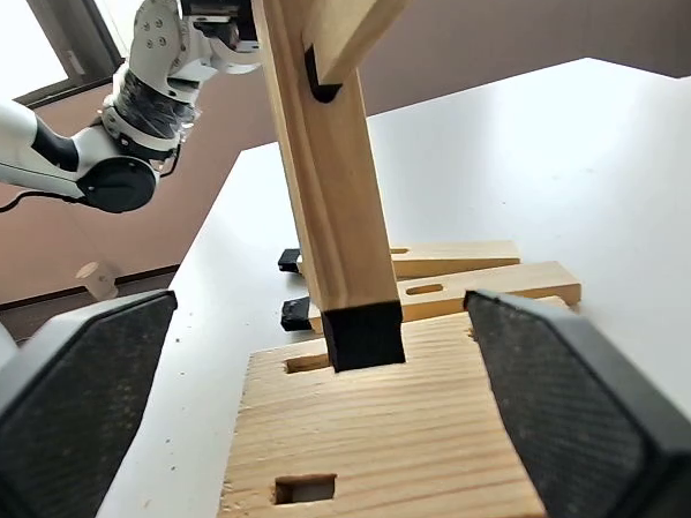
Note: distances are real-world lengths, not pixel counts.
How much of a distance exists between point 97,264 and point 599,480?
1.997m

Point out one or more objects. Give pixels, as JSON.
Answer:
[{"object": "cap", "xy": [365, 337]}]

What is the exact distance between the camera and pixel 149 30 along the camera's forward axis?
33.4cm

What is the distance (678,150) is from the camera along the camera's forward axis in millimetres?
416

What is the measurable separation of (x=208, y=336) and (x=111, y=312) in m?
0.285

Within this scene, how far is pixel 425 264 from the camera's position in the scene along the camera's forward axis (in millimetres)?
321

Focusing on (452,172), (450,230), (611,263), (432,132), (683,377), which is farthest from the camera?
(432,132)

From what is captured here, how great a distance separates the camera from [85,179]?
37.1 centimetres

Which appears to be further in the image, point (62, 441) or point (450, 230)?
point (450, 230)

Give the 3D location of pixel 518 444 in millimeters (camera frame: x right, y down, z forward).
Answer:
(37, 40, 75)

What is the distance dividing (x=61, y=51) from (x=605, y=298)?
5.915 feet

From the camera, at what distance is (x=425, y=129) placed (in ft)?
2.154

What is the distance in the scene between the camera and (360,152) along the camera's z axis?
135mm

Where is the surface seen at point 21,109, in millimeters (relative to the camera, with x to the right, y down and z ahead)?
(-311, -144, 327)

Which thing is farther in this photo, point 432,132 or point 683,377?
point 432,132

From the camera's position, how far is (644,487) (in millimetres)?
45

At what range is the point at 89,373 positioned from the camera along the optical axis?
2.48 inches

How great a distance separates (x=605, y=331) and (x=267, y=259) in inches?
13.02
